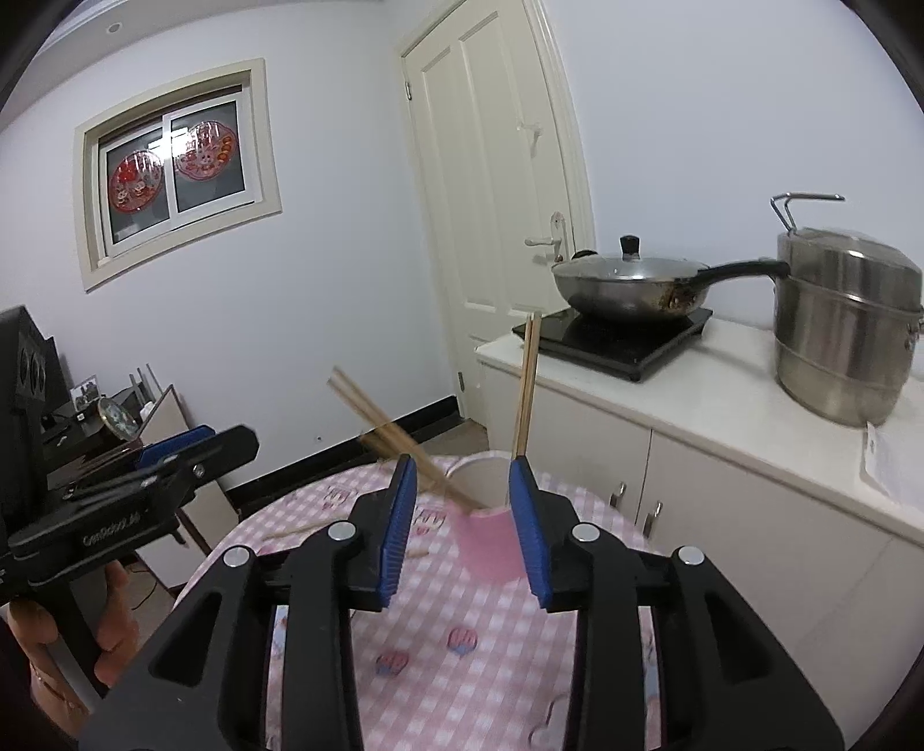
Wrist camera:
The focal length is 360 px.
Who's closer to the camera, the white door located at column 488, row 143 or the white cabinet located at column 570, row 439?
The white cabinet.
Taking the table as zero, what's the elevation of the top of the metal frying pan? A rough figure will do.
Its top is 22 centimeters up.
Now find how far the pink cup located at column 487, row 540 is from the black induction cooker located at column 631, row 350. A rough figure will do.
Estimated: 37 centimeters.
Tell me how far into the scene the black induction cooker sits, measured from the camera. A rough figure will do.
I'd estimate 50 centimeters.
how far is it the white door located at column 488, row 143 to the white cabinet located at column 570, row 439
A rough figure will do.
110 centimeters
